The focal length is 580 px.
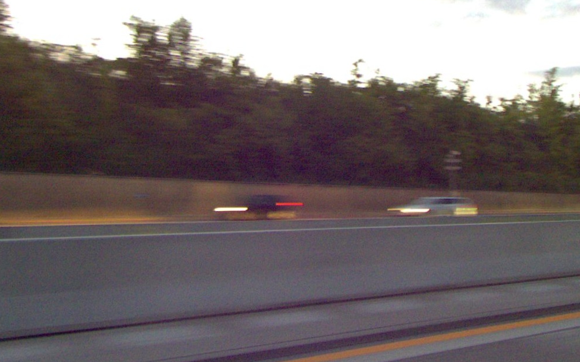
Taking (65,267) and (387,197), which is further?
(387,197)

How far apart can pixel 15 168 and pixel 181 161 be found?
9.72 meters

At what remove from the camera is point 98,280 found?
5.54m

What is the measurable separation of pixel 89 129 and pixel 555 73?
57581 millimetres

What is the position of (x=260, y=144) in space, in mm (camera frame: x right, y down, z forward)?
(-2041, -2458, 40009)

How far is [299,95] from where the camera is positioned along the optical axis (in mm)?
46773

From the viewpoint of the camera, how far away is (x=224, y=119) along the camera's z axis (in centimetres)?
4158

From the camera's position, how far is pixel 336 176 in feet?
142

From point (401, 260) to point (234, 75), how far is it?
38.2 metres

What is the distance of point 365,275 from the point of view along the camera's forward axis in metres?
7.05

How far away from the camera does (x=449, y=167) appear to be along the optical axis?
45.9 metres

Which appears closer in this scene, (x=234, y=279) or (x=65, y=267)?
(x=65, y=267)

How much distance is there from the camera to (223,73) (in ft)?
148

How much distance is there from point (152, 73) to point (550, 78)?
5037cm

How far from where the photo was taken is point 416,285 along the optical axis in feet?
24.0

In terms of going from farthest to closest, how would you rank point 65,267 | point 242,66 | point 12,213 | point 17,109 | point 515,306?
point 242,66, point 17,109, point 12,213, point 515,306, point 65,267

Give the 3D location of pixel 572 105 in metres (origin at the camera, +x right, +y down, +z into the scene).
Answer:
(33.63, -8.63, 68.70)

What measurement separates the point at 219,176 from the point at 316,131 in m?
10.1

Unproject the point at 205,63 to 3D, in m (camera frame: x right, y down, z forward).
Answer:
(-6.66, -8.93, 45.91)

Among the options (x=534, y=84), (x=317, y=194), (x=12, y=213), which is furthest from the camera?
(x=534, y=84)

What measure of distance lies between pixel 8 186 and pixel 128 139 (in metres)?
8.63

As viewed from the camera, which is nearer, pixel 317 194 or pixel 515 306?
pixel 515 306

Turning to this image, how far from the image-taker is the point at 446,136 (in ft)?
172
